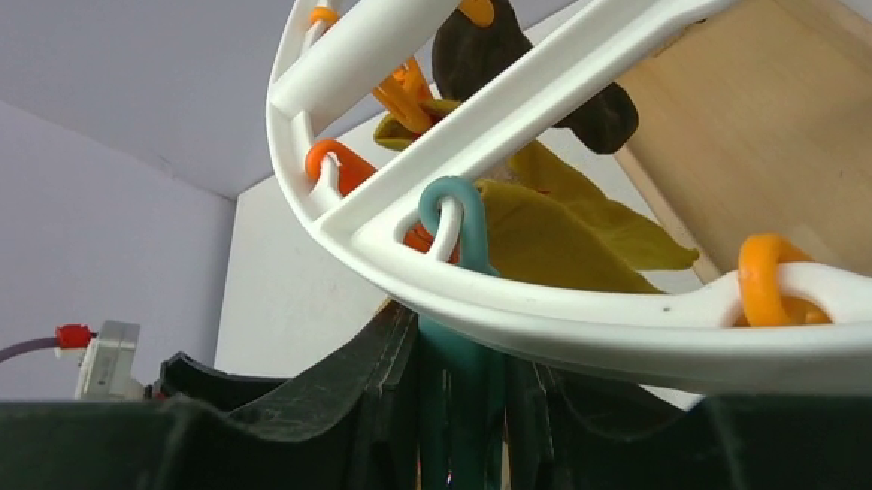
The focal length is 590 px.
Suppose the orange clip seen at column 765, row 308 and the teal clip seen at column 460, row 372 were aligned directly in front of the lens, one behind the other. Which would hide the other, the teal clip seen at column 460, row 372 or the orange clip seen at column 765, row 308? -> the orange clip
If the arm slides the teal clip seen at column 460, row 372 to the right in the image, does that move it away from or toward the orange clip seen at column 765, row 308? -> toward
Which way, left or right in the camera view, would the orange clip seen at column 765, row 308 need to slide to close the horizontal gap with the teal clip seen at column 460, row 372? -> left
Suppose a person claims the teal clip seen at column 460, row 372 is farther from the lens than the orange clip seen at column 765, row 308. Is that person wrong or right? -> right
